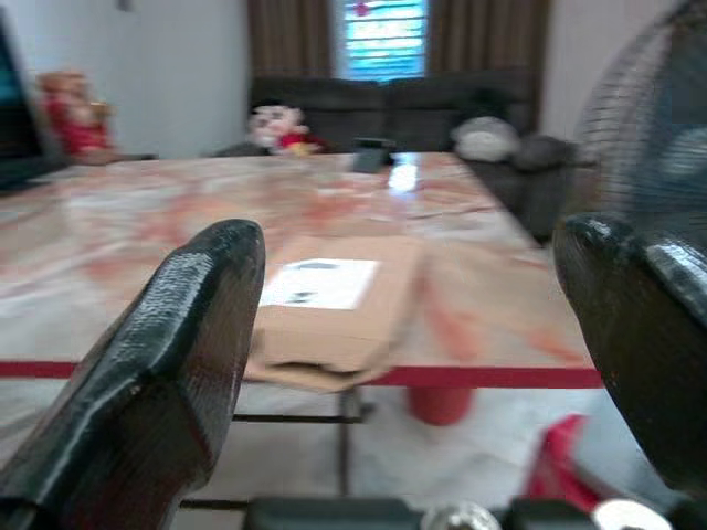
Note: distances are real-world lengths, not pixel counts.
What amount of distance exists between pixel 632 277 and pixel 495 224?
46.6 cm

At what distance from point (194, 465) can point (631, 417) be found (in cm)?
7.1

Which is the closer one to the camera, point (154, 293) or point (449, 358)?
point (154, 293)

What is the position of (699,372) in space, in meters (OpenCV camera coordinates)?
(0.047, 0.016, 0.060)

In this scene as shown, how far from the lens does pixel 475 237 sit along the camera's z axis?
1.577 feet

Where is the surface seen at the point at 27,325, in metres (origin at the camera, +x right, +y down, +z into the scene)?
(-0.255, 0.053, 0.349)

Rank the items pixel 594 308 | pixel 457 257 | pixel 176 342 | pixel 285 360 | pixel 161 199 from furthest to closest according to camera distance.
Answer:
pixel 161 199 > pixel 457 257 > pixel 285 360 > pixel 594 308 > pixel 176 342

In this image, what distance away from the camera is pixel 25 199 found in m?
0.79

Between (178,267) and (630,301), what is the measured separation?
0.07 meters

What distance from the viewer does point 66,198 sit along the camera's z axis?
31.05 inches

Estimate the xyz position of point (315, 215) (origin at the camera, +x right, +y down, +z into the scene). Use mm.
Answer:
(-49, -54, 584)

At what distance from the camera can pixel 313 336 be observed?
11.21 inches

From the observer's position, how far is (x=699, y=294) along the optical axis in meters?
0.06

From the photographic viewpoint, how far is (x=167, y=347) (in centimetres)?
5.7

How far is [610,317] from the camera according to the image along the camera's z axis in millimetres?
78

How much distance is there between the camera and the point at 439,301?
1.146ft

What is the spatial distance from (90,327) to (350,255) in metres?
0.22

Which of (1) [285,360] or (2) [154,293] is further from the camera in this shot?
(1) [285,360]

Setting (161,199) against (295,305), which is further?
(161,199)

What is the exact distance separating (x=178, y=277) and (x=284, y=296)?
278 mm

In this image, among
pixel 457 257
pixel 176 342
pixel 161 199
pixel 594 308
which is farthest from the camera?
pixel 161 199

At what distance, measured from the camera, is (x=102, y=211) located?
2.327ft

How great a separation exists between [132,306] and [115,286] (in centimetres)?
38.9
